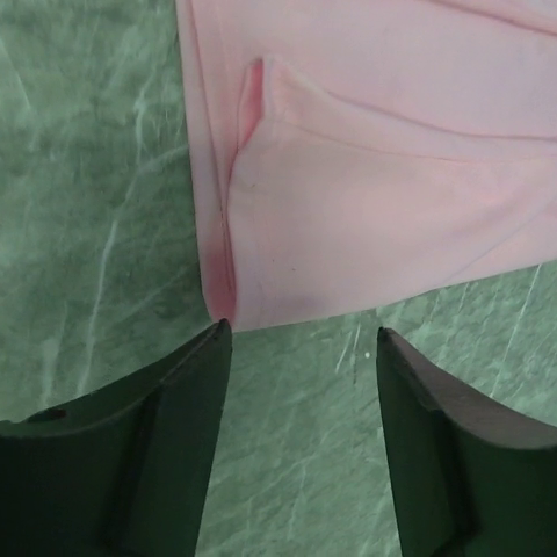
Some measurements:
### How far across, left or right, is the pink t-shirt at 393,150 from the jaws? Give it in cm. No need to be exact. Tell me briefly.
4 centimetres to the right.

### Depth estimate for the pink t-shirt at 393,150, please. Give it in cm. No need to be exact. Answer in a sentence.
It's 24 centimetres away.

